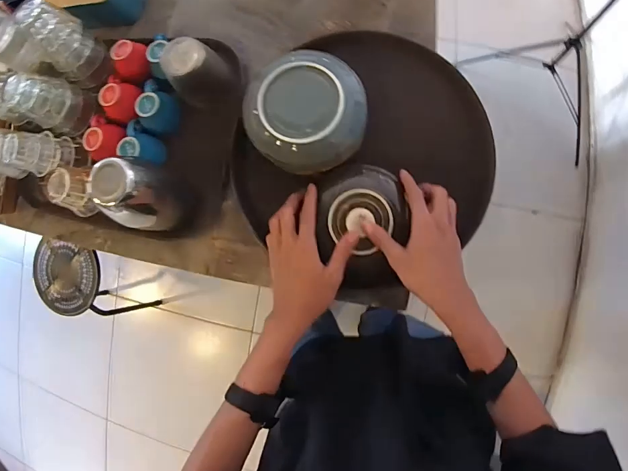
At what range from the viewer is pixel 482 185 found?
0.488 m

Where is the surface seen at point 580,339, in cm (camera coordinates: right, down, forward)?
(90.6, 35.2, 114.7)

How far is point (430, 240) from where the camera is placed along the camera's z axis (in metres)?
0.444

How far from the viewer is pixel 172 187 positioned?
54.5cm

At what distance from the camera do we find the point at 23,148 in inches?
18.66

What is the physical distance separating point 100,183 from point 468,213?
0.426 metres

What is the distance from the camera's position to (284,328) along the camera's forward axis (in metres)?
0.449

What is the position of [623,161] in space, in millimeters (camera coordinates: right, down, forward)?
(966, -213, 990)

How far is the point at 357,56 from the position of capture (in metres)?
0.530

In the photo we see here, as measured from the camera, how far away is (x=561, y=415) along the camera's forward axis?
111.5 centimetres

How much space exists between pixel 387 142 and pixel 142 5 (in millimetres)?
484

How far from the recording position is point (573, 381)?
1.085m

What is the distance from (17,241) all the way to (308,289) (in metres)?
1.934

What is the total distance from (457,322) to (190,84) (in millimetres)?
451

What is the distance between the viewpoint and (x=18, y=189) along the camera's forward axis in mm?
599

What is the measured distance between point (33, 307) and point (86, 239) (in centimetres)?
154.9

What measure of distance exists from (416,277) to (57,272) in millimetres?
1158

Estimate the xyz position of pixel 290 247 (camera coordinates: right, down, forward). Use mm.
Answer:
(-28, 14, 476)
